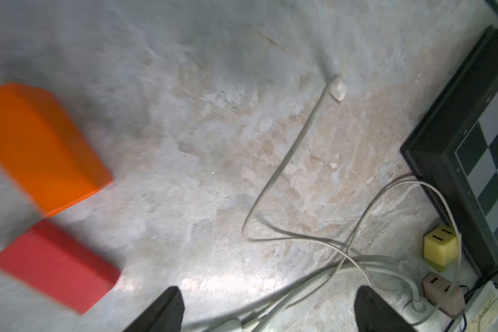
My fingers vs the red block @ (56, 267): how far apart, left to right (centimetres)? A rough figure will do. left by 14 cm
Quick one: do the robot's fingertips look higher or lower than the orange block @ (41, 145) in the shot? lower
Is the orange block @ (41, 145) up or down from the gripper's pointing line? up
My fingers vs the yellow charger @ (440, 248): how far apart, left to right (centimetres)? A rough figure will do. right by 23 cm
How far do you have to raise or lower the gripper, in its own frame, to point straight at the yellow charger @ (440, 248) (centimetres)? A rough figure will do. down by 10 cm
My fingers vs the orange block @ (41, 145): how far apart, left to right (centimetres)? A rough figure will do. left by 12 cm
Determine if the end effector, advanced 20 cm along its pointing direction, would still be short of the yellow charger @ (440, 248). no
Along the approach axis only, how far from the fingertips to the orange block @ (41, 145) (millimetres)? roughly 40 mm
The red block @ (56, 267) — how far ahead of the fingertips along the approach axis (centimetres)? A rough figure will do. roughly 3 cm
